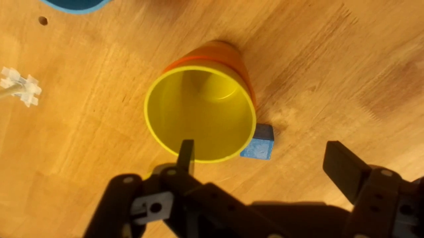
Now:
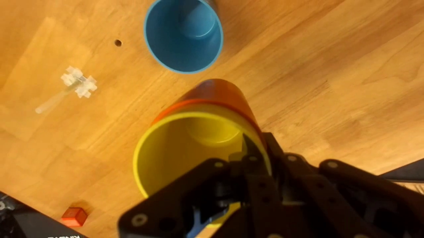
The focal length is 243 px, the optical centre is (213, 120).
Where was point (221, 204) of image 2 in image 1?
on the gripper
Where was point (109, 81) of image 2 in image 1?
[51, 78]
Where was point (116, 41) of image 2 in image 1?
[41, 19]
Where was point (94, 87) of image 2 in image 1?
[39, 89]
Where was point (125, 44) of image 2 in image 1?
[51, 19]
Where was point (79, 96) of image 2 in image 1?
[27, 104]
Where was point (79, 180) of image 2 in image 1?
[65, 213]
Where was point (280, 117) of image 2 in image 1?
[285, 83]
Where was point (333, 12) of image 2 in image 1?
out of view
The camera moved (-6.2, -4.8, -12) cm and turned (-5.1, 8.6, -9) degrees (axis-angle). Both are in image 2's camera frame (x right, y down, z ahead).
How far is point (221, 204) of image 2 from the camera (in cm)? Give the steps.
Same point in image 1: it moves with the camera, so can't triangulate
Depth by eye: about 12.3 cm
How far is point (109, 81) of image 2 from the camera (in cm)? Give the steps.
Same point in image 1: (51, 78)
Lens distortion: small
Without the rotation = (51, 78) rotated by (5.1, -8.6, 9) degrees = (-1, 17)
Disparity in x = -1 - 109 = -110 px
Pixels from centre = -1 - 213 = -214 px
Depth = (focal length * move right - pixels from centre * move ahead) / disparity = (243 * (-6.2) - (-214) * (-12)) / (-110) = (-1506.6 - 2568) / (-110) = -4074.6 / (-110) = 37.0 cm
